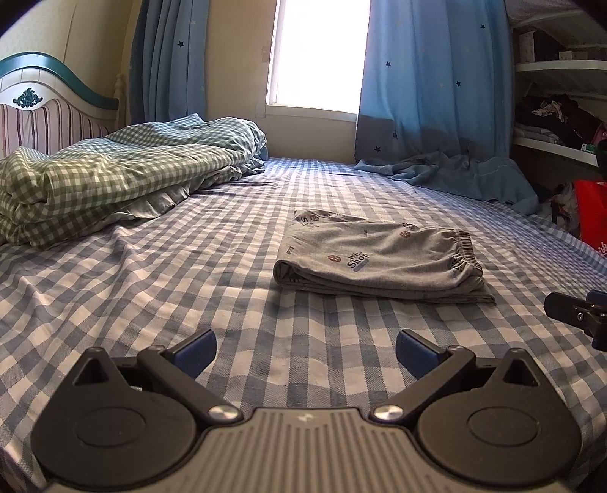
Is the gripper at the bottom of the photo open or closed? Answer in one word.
Open
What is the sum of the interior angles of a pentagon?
540 degrees
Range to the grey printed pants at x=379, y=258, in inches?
14.1
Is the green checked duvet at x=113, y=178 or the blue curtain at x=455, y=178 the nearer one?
green checked duvet
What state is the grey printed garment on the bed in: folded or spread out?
Folded
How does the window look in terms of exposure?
The window is overexposed and appears as bright white.
